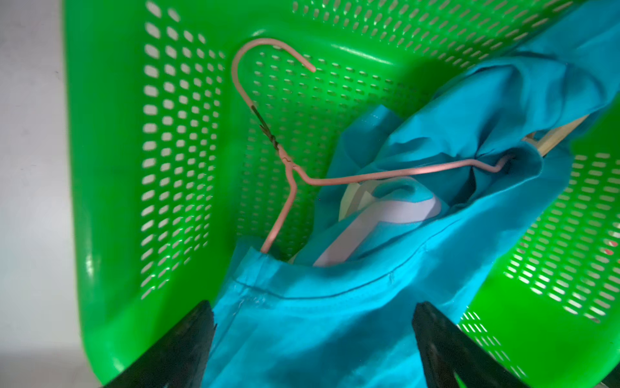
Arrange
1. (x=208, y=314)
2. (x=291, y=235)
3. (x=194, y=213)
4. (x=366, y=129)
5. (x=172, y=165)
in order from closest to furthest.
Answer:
1. (x=208, y=314)
2. (x=172, y=165)
3. (x=194, y=213)
4. (x=366, y=129)
5. (x=291, y=235)

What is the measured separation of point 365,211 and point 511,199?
117 mm

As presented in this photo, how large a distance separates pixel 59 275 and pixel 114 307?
140 mm

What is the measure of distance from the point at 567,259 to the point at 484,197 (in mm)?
141

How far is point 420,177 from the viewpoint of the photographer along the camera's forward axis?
15.7cm

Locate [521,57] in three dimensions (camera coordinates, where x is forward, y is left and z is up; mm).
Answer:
(126, -122, 73)

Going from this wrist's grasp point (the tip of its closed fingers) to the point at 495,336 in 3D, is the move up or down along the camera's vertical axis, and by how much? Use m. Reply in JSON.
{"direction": "down", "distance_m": 0.080}

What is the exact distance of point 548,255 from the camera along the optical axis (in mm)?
211

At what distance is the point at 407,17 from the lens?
0.440ft

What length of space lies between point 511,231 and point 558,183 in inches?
2.33

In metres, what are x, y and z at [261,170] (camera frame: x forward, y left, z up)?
(0.183, 0.042, 0.016)

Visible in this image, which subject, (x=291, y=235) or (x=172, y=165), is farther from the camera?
(x=291, y=235)

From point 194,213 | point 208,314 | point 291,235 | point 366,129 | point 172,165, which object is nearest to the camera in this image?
point 208,314

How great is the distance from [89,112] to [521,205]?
24.8 cm

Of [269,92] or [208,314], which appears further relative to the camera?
[269,92]

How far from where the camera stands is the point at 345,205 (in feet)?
0.479

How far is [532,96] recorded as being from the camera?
12.6 cm

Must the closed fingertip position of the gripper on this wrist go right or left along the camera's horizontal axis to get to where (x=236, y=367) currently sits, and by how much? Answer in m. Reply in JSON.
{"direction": "left", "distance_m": 0.040}

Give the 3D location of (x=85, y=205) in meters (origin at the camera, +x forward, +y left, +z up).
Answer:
(0.086, 0.090, -0.005)

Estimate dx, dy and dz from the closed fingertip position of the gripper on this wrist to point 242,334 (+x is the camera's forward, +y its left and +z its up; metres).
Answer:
(0.019, 0.036, -0.021)

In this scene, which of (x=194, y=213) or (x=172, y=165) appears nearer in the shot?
(x=172, y=165)

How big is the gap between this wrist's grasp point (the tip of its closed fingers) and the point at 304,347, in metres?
0.037

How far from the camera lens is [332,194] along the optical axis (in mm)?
173

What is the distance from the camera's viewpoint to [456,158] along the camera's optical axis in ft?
0.522

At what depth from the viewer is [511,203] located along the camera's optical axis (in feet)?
0.509

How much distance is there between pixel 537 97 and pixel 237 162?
20.1cm

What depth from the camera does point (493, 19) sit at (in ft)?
0.415
